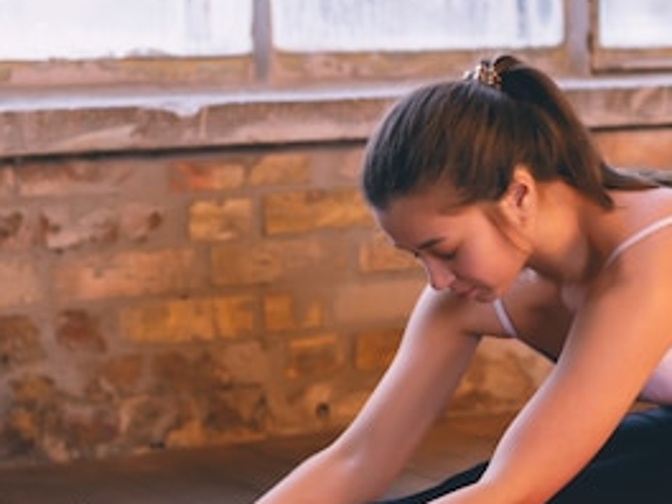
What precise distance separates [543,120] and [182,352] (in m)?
1.92

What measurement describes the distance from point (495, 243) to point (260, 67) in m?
2.15

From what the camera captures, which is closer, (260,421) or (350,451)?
(350,451)

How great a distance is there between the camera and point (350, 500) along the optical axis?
11.3 feet

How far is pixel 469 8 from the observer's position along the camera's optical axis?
5.40 metres

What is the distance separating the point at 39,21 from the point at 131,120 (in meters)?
0.38

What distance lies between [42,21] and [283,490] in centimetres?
176

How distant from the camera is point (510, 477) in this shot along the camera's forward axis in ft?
9.86

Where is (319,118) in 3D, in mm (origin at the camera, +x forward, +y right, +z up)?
(4895, -38, 308)

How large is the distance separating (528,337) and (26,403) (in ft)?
5.18

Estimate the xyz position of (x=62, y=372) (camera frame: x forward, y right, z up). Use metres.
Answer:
(4.71, -0.61, -0.27)

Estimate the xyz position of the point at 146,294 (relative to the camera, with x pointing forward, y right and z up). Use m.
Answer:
(4.79, -0.43, -0.10)

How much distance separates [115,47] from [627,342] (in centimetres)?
221

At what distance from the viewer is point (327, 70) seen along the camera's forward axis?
5.19m

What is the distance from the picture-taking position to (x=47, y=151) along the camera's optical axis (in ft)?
15.1

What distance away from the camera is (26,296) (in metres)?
4.65

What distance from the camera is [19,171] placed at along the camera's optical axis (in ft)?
15.1

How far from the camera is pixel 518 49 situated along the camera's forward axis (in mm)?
5444

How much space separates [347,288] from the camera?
16.6ft

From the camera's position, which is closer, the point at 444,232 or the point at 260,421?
the point at 444,232
